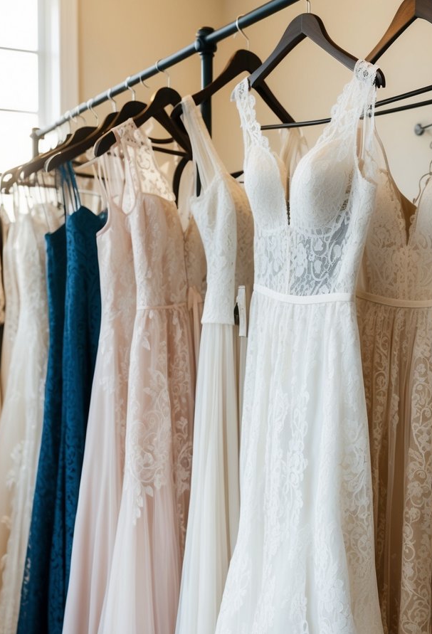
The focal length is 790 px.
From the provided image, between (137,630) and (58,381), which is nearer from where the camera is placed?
(137,630)

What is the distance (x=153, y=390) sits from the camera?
1.85 metres

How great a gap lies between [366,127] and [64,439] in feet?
4.01

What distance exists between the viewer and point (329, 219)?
4.75 feet

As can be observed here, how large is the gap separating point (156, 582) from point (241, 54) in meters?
1.24

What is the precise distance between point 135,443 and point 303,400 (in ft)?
1.70

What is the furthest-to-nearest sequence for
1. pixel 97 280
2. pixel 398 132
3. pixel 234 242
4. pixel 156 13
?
pixel 156 13 > pixel 398 132 > pixel 97 280 > pixel 234 242

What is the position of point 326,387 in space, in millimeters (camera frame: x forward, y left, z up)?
(1398, -195, -125)

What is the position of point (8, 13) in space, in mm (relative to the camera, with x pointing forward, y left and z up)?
(3644, 950, 1391)

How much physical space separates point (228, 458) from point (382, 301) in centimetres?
50

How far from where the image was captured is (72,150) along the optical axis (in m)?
2.17

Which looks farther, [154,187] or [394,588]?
[154,187]

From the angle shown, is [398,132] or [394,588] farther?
[398,132]

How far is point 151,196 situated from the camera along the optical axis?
6.12 ft

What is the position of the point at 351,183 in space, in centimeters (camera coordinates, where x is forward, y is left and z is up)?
(142, -24, 24)

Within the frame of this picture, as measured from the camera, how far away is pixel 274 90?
3.44 metres

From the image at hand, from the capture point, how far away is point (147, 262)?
1.87m

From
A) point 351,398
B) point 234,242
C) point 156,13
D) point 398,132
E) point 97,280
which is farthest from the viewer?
point 156,13

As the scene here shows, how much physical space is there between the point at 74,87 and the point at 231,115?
78cm

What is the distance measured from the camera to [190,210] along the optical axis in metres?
1.99

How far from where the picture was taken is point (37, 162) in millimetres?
2425

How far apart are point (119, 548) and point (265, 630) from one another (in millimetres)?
523

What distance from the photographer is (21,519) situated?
2.53 metres
